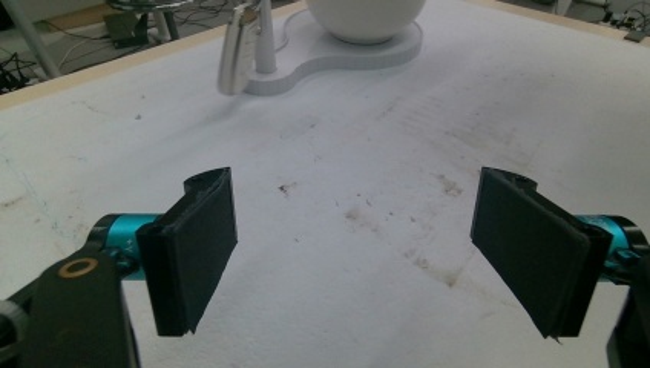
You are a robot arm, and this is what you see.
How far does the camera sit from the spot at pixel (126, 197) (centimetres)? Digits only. 22.1
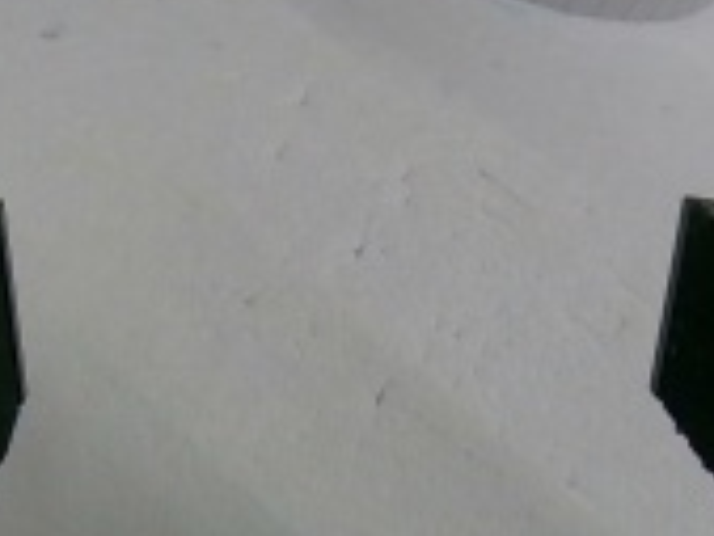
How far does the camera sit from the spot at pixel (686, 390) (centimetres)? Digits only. 11.4
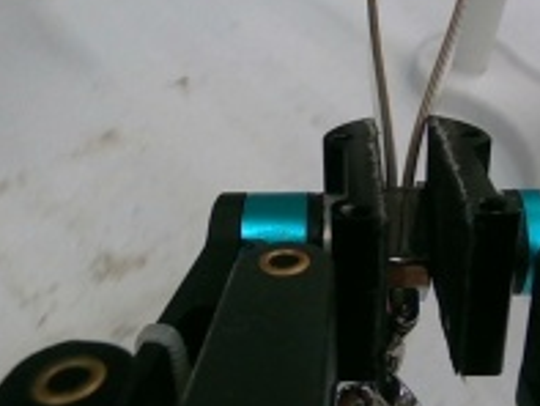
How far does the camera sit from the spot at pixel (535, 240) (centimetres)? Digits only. 8.2
